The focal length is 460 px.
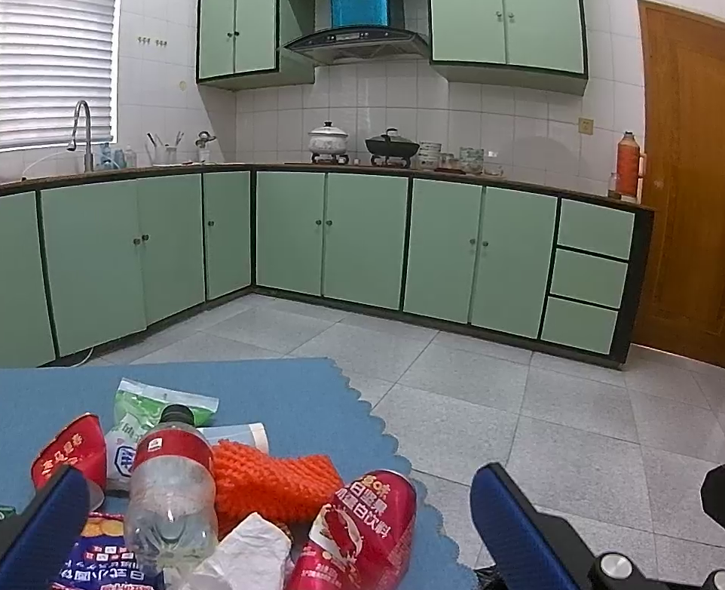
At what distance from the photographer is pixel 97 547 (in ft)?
0.793

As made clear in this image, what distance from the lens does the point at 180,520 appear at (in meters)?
0.232

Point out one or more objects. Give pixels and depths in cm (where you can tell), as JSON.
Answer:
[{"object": "blue-and-orange snack wrapper", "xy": [105, 565], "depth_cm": 22.4}, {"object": "orange knitted scrubber", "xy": [271, 478], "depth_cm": 31.2}, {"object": "red paper cup", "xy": [71, 456]}, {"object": "green-and-white plastic bag", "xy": [158, 403]}]

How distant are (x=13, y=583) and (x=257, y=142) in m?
3.330

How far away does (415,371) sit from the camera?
185.4 cm

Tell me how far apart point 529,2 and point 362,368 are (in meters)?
1.941

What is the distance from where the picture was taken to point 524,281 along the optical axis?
2.119 metres

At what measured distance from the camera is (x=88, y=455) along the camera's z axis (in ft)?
1.088

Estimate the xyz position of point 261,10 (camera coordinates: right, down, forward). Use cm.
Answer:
(-52.9, -174.9, 238.8)

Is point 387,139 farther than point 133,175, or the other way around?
point 387,139

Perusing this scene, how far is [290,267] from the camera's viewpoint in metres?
2.631

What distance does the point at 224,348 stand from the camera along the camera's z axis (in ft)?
6.325

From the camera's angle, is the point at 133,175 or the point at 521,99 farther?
the point at 521,99

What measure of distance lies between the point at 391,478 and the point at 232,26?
9.627 feet

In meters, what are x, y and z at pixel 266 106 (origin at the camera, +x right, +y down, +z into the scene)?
(-0.628, -1.337, 3.028)

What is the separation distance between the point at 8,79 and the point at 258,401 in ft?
6.948

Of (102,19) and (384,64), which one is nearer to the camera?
(102,19)

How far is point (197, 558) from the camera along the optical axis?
236mm
